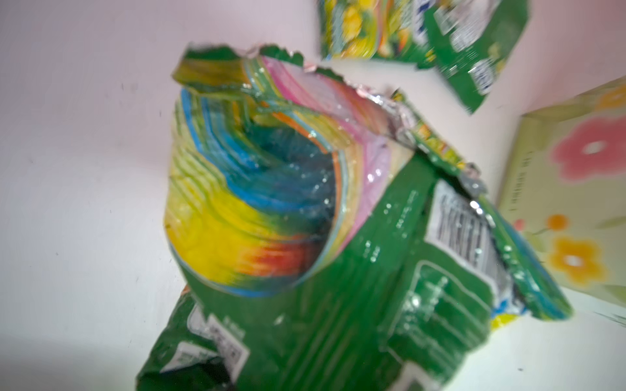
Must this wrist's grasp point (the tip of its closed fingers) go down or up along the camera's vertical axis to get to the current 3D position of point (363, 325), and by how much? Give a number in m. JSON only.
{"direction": "up", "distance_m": 0.020}

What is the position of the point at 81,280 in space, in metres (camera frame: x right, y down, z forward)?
(-0.217, 0.077, 0.203)

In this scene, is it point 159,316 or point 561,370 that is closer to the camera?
point 159,316

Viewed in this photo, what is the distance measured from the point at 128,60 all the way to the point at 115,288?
0.678 ft

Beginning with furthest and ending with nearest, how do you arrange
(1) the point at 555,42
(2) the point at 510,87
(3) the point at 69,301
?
(1) the point at 555,42, (2) the point at 510,87, (3) the point at 69,301

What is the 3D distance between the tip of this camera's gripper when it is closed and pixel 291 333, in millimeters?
43

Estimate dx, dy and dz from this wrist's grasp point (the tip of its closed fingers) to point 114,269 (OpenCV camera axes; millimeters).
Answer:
(-191, 19, 114)

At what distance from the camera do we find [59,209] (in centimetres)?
20.0

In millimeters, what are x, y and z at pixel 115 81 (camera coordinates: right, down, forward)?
(-193, -100, 211)

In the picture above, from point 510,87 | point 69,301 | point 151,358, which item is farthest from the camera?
point 510,87

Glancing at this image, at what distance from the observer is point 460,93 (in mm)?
280

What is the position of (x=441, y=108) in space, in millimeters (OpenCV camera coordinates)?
(164, -101, 284)

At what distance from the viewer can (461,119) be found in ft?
0.953

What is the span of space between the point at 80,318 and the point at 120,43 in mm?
246

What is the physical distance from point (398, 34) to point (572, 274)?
27.8cm

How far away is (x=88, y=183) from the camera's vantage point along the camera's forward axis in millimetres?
205

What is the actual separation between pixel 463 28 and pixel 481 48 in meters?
0.035

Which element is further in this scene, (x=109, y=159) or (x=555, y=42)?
(x=555, y=42)

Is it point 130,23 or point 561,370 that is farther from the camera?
point 561,370

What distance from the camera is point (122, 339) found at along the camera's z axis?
210mm

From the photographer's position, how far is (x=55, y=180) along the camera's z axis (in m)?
0.200

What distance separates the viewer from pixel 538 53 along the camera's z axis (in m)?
0.323

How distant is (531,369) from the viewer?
313 mm

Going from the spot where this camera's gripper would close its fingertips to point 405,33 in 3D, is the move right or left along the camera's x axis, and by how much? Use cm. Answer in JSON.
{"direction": "right", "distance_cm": 10.0}

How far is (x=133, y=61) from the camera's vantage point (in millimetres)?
214

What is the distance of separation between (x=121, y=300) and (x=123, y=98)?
182mm

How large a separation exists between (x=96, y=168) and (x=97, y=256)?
77 mm
